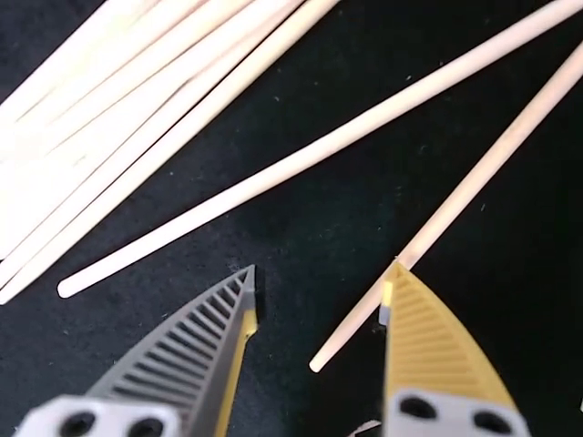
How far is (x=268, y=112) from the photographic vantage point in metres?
0.122

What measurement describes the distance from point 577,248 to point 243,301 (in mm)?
107

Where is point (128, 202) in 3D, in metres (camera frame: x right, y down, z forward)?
(-0.049, -0.003, 0.133)

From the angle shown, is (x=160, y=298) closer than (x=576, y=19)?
No

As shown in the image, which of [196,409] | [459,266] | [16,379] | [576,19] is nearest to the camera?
[196,409]

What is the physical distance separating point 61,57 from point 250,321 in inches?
3.52

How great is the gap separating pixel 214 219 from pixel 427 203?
68mm

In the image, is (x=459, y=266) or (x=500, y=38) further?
(x=459, y=266)

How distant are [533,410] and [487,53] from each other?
5.05 inches

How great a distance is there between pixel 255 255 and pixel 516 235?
83mm

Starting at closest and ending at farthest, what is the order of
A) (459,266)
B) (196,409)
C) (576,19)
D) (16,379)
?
(196,409) → (576,19) → (459,266) → (16,379)

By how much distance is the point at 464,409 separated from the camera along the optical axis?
7.2cm

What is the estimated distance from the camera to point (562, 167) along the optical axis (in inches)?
4.88

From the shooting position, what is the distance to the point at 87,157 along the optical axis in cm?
12.5

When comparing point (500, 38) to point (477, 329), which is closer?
point (500, 38)

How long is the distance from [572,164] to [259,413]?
0.136 metres

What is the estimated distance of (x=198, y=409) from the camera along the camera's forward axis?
7.5 cm

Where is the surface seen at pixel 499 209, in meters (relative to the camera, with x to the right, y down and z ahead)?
(0.067, -0.001, 0.129)

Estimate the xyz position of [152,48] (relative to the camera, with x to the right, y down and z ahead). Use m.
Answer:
(-0.035, -0.045, 0.113)

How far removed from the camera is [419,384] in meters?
0.081

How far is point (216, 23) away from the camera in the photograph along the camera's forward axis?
0.111 metres

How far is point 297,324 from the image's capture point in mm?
145

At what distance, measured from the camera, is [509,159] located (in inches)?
4.87
